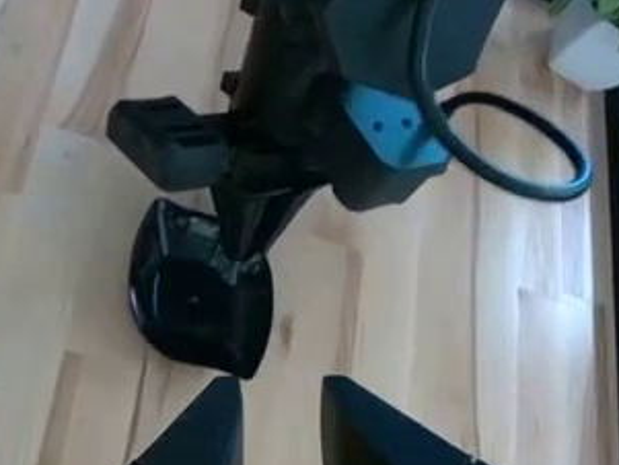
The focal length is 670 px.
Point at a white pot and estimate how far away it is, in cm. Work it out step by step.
Position in the image: (587, 56)
Edge pixels: (571, 80), (617, 27)
Apparent size = √((617 - 571)² + (80 - 27)²) = 70 px
Physical size ≈ 5.9 cm
Depth = focal length × physical size / apparent size = 670 × 5.9 / 70 = 56.5 cm
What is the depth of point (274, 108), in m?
0.313
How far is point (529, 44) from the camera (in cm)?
57.3
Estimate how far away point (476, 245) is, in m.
0.489
